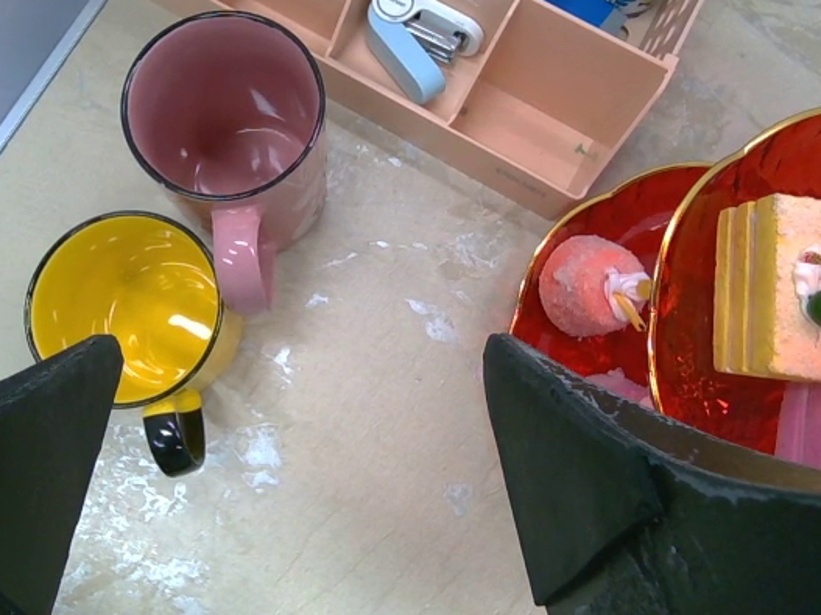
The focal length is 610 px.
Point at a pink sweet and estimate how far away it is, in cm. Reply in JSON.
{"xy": [572, 276], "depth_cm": 30.7}
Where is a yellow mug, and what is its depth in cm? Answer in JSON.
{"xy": [130, 276], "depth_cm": 33.6}
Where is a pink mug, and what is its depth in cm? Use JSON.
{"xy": [223, 97], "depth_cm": 31.9}
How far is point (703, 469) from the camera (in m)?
0.067
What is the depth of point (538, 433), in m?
0.110
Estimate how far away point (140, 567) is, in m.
0.321
